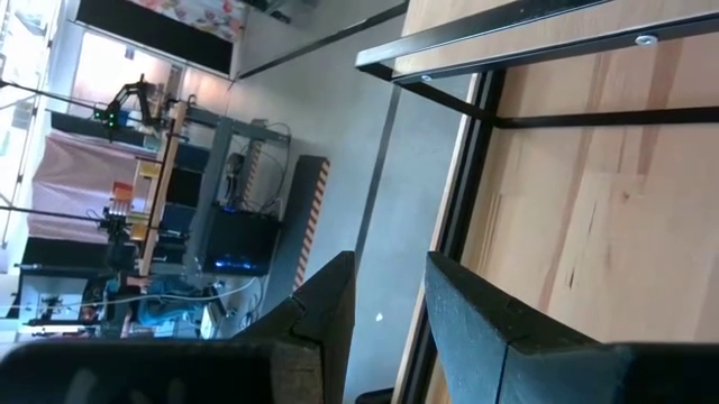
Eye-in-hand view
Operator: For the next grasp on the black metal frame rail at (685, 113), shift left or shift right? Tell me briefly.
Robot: Right, no doubt.
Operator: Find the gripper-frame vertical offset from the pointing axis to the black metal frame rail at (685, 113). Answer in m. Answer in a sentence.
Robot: Move 0.030 meters up.
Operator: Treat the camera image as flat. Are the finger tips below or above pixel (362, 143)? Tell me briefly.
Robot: The finger tips appear below pixel (362, 143) in the camera image.
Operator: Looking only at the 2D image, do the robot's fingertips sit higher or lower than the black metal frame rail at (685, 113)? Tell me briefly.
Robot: The robot's fingertips are lower in the 2D image.
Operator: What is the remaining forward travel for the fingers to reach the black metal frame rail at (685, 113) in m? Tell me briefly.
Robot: 0.156 meters more.
